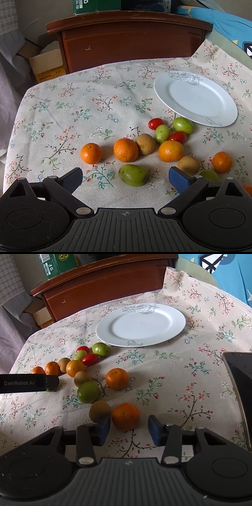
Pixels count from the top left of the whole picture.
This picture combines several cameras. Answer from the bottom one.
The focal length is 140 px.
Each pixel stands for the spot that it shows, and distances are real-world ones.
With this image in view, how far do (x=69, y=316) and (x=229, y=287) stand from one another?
1.585 ft

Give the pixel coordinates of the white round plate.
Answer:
(177, 320)

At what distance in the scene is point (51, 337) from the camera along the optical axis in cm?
39.7

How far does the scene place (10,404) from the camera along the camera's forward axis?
247mm

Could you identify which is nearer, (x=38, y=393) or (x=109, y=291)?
(x=38, y=393)

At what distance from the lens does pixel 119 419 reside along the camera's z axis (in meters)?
0.153

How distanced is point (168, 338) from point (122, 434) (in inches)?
6.98

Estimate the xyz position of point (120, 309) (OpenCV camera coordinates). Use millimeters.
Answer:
(-17, -195, 368)

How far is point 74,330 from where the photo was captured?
1.221ft

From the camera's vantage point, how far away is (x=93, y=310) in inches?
16.68

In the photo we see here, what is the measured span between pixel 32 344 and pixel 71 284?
0.240 m

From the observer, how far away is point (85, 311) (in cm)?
43.6

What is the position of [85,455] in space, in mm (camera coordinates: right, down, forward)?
(-19, 36, 60)

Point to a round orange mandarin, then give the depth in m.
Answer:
[126, 416], 0.152 m

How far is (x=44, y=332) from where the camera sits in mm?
437

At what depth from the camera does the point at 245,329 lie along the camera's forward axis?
184mm

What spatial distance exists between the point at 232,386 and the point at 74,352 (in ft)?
1.007

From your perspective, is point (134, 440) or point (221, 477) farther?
point (134, 440)

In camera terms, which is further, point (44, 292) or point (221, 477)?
point (44, 292)
